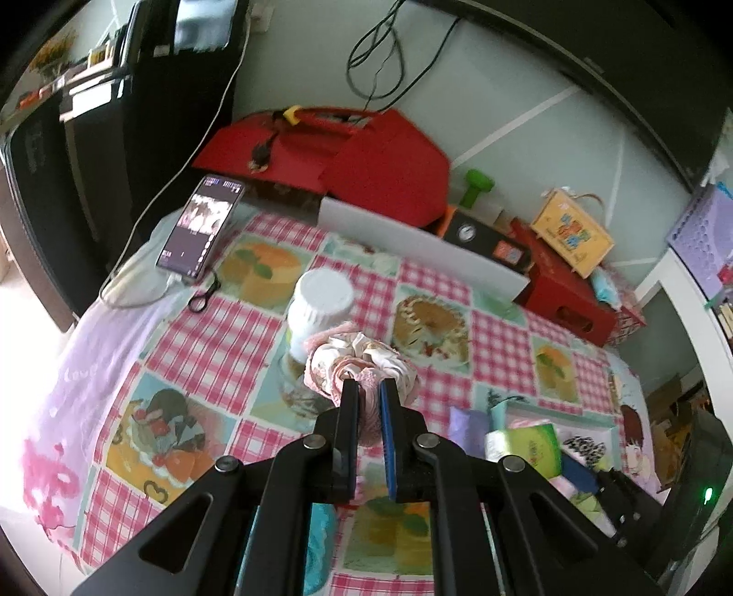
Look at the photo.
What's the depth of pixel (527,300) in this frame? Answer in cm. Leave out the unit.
52.3

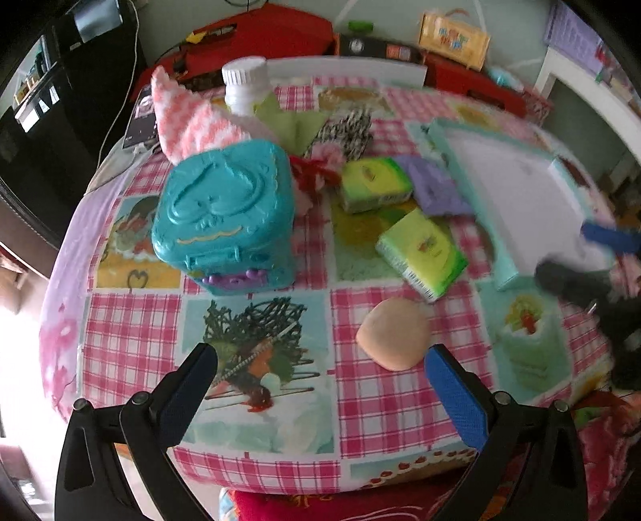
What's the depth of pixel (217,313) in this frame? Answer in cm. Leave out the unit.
17.8

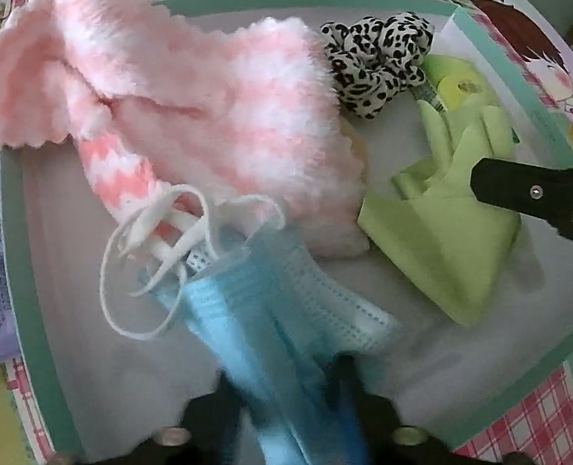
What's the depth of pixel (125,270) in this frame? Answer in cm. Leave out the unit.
13.0

